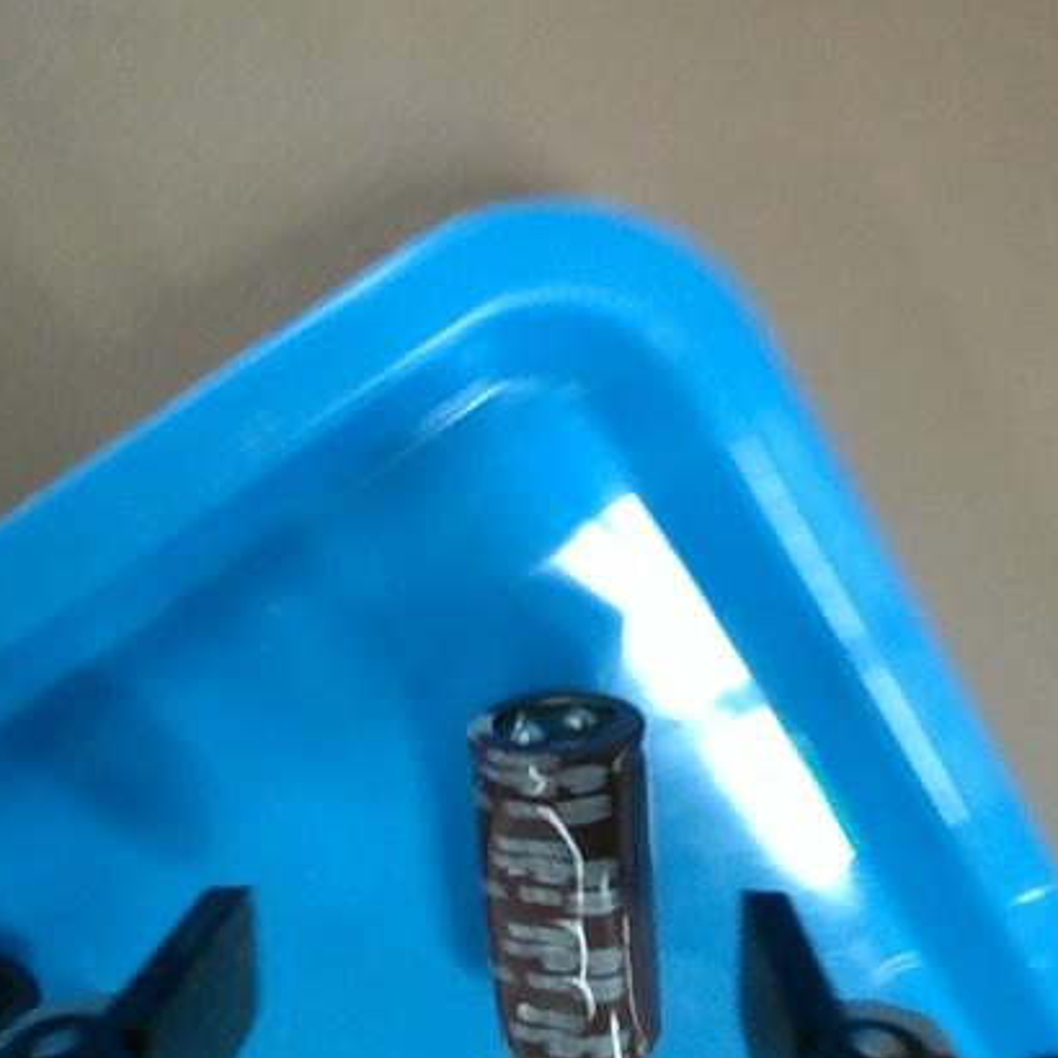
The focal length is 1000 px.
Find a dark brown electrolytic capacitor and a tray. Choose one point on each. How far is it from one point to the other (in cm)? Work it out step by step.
Dark brown electrolytic capacitor: pixel (563, 886), depth ≈ 15.3 cm
Tray: pixel (241, 605), depth ≈ 16.3 cm
Gap across the image ≈ 6.8 cm
Depth gap = 16.3 − 15.3 = 1.0 cm
Distance = √(gap across the image² + depth gap²) = √(6.8² + 1.0²) = 6.9 cm
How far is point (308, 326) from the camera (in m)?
0.127
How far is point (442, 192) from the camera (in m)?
0.158
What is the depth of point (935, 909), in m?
0.190
